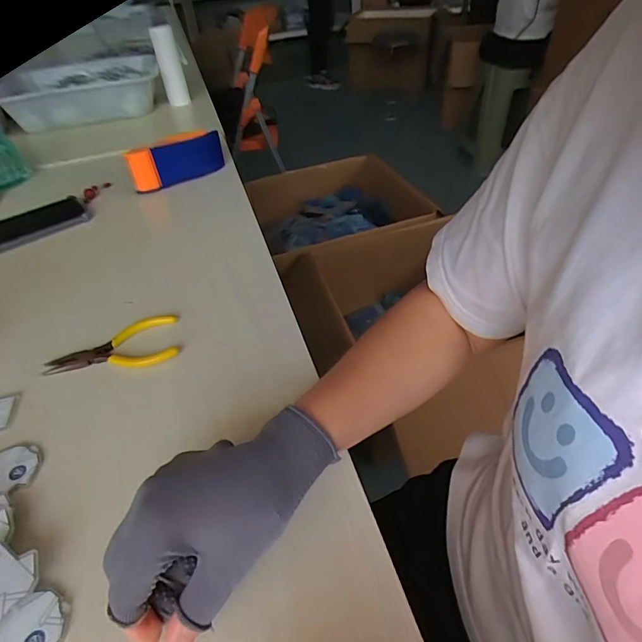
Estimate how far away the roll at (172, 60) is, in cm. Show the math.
Edge pixels: (159, 25), (181, 106)
Real span across the view ≈ 18.3 cm
Span in pixels = √((181 − 159)² + (106 − 25)²) = 84 px
Focal length ≈ 430 px
Distance from the camera = focal length × real span / span in pixels = 430 × 18.3 / 84 = 93.7 cm
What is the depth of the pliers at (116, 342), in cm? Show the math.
Edge pixels: (43, 375), (178, 345)
Real span across the view ≈ 13.5 cm
Span in pixels = √((178 − 43)² + (375 − 345)²) = 138 px
Distance from the camera = focal length × real span / span in pixels = 430 × 13.5 / 138 = 42.1 cm
